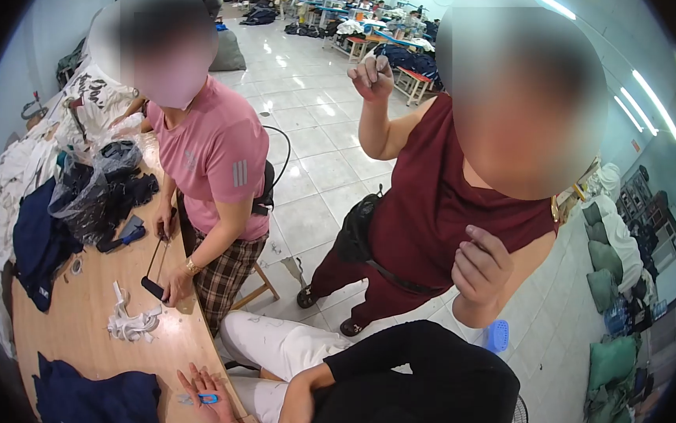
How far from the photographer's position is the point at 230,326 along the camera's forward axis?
1.966 ft

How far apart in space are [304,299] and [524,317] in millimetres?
2211

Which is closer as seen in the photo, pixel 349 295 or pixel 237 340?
pixel 237 340

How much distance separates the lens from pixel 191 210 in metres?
0.603

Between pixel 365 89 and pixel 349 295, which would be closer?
pixel 365 89

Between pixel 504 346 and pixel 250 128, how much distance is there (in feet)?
6.797

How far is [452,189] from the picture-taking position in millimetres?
391

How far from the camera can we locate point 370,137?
1.880 ft

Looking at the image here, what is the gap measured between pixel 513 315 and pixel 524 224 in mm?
2344

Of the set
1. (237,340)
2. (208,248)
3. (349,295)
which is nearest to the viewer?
(208,248)

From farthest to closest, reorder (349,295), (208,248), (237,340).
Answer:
(349,295), (237,340), (208,248)

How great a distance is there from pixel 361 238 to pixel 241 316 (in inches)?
17.01

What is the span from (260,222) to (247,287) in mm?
947

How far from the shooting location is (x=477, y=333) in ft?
4.883

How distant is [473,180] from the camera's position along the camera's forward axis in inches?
15.45

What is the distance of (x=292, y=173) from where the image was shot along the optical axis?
203.0 centimetres

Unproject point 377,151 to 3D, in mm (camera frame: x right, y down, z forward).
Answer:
(102, -156, 610)

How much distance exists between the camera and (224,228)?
0.506 m

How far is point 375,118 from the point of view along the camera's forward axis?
0.515 m

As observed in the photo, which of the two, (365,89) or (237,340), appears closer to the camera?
(365,89)

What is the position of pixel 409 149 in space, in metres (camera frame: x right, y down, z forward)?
(0.144, -0.126, 0.460)

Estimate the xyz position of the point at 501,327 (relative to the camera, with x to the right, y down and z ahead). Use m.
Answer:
(1.247, 0.883, 1.379)

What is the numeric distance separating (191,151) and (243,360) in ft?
2.065
